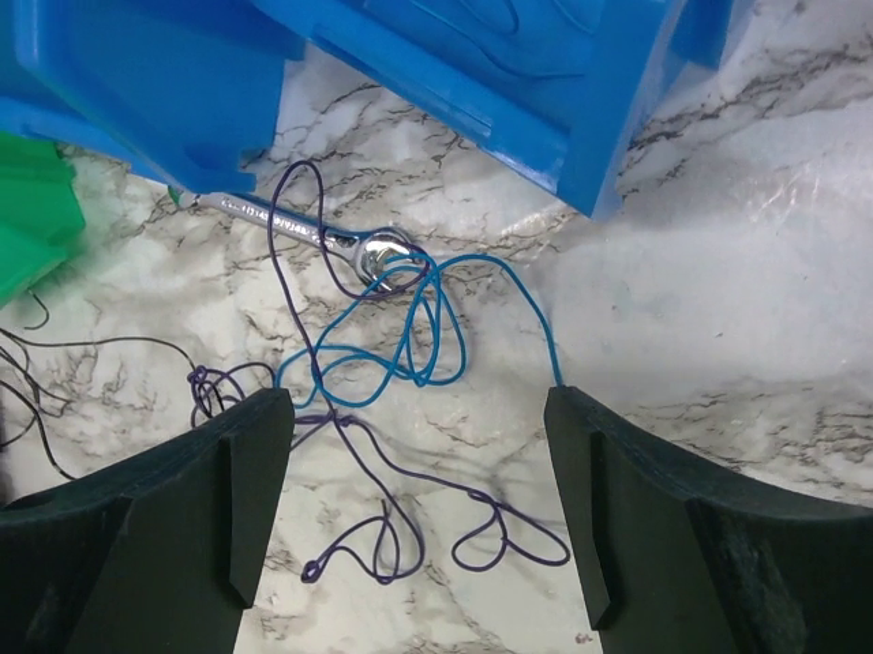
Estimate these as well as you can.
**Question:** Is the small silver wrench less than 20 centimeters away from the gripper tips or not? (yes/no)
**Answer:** yes

